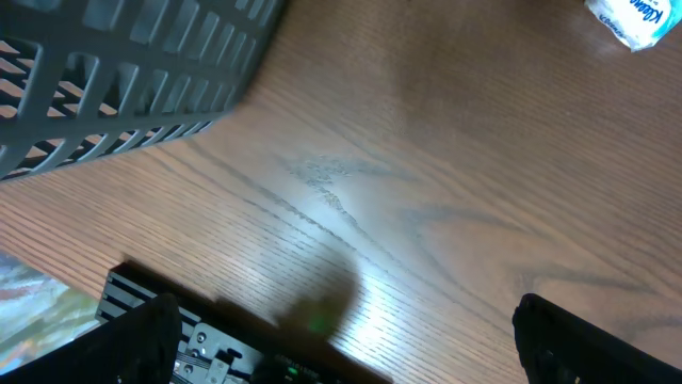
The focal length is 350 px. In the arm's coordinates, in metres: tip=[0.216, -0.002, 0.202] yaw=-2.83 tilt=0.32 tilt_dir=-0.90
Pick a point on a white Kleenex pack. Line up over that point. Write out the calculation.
White Kleenex pack: at (640, 20)
Going straight down, the gripper lands at: (370, 194)
Error right in the picture: about 0.181 m
Error up in the picture: about 0.130 m
Picture right, in the arm's axes = (cos(yaw), sin(yaw)) = (cos(-2.83), sin(-2.83)) = (-0.952, -0.307)
Picture up, in the arm's axes = (-sin(yaw), cos(yaw)) = (0.307, -0.952)
Move = error right * picture right + error up * picture up = 0.181 * (-0.952, -0.307) + 0.130 * (0.307, -0.952) = (-0.132, -0.179) m
New position = tip + move = (0.216, -0.002) + (-0.132, -0.179) = (0.084, -0.181) m
Length of the move = sqrt((-0.132)^2 + (-0.179)^2) = 0.222 m
Lined up before moving (within 0.02 m)? 0.222 >= 0.02, so no
